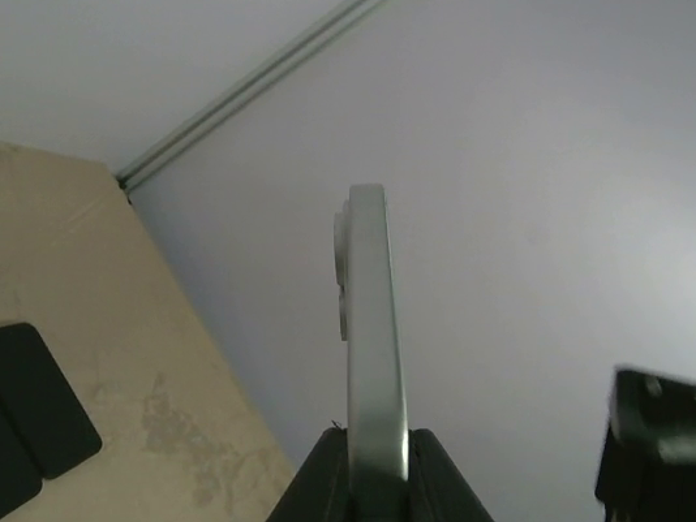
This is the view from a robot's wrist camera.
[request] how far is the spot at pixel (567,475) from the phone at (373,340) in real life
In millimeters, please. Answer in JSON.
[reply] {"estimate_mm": 849}
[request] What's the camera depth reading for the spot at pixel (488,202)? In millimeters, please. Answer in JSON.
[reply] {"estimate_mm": 786}
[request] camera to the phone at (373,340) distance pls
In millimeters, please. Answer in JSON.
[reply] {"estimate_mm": 78}
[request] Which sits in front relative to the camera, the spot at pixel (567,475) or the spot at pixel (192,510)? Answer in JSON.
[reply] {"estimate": "spot at pixel (192,510)"}
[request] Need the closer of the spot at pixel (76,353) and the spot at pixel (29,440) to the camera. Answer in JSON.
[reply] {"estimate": "spot at pixel (29,440)"}
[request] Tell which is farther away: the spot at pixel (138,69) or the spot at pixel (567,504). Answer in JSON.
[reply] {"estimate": "spot at pixel (567,504)"}
